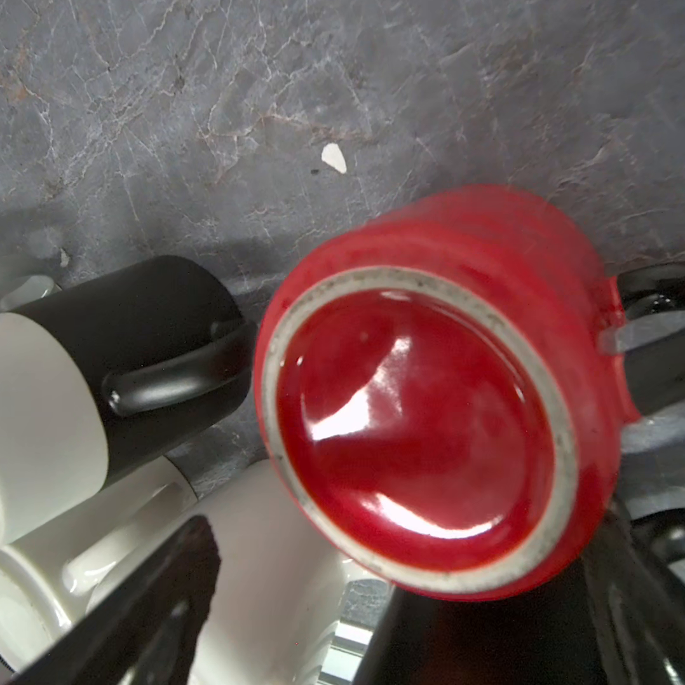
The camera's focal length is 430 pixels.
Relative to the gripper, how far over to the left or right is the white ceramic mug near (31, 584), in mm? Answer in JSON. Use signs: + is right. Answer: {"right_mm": -165}
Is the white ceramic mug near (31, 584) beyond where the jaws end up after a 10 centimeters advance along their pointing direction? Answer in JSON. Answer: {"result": false}
